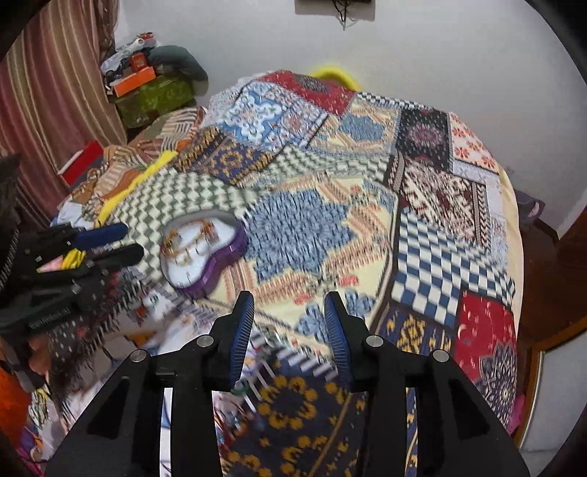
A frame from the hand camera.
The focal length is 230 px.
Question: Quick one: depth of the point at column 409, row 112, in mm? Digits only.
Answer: 480

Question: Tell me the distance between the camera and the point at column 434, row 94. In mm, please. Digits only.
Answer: 818

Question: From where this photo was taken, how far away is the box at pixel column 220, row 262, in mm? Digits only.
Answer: 224

